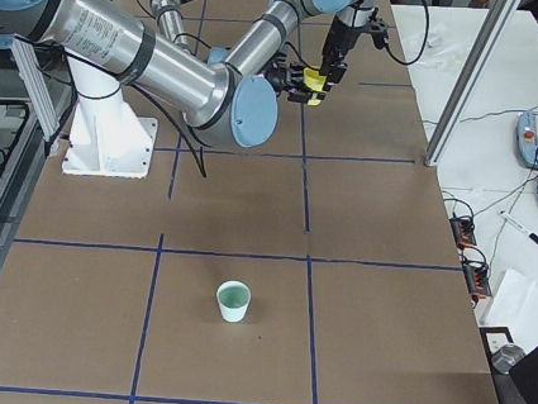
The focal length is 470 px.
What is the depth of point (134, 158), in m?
1.44
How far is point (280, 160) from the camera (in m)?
1.46
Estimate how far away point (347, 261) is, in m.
1.24
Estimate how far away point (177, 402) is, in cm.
101.6
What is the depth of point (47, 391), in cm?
103.0
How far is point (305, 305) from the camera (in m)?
1.16
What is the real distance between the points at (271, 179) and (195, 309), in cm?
49.9
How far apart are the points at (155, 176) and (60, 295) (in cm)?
46.5
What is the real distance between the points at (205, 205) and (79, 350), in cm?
53.6
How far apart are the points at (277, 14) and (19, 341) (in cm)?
94.0
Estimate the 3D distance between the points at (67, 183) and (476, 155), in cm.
137.5
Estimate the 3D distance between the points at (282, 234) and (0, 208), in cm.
169.2
